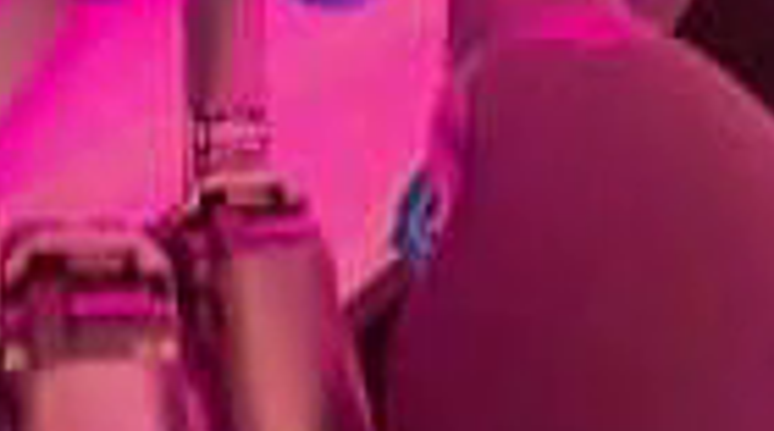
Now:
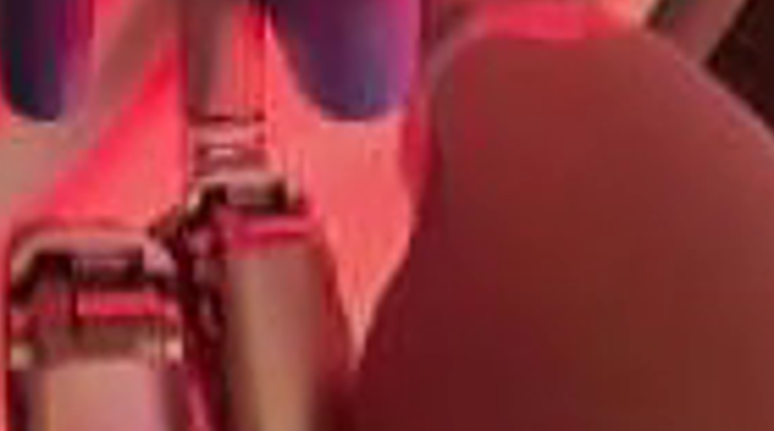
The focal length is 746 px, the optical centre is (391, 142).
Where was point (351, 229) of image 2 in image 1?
[370, 125]
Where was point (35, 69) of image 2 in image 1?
out of view
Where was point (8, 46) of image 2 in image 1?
out of view
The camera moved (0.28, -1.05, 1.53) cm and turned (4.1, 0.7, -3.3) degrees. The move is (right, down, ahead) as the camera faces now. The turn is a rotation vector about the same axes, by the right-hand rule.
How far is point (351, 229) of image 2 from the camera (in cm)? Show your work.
In image 1: (370, 125)
Lens distortion: too large to triangulate
Depth by eye ≈ 26.2 cm
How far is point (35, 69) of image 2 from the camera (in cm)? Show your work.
In image 1: out of view, so can't triangulate
Depth by eye ≈ 9.7 cm
